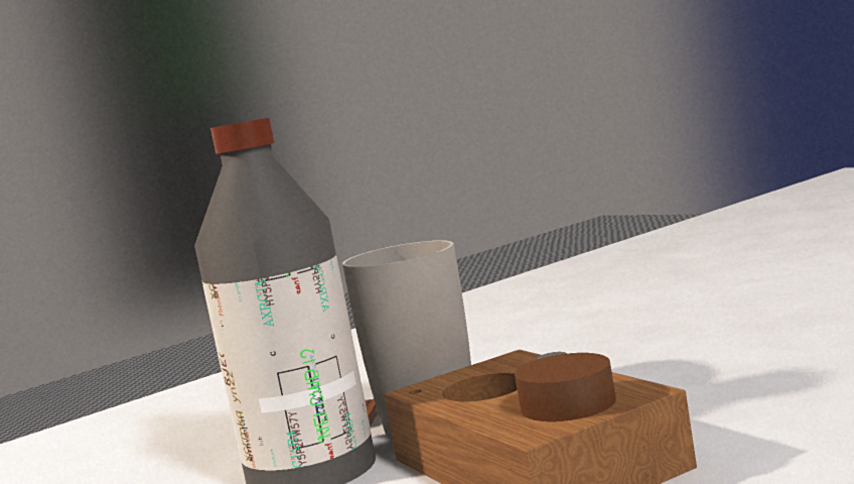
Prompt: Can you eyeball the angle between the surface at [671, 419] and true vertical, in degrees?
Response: around 0 degrees

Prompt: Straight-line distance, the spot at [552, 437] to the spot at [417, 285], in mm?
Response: around 142 millimetres

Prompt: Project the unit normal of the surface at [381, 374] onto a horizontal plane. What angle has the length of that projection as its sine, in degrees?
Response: around 86 degrees

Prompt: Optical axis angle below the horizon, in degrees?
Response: around 8 degrees

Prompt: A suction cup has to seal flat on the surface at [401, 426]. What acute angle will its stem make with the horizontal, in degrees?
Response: around 0 degrees

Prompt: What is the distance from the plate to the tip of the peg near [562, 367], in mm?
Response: around 18 millimetres

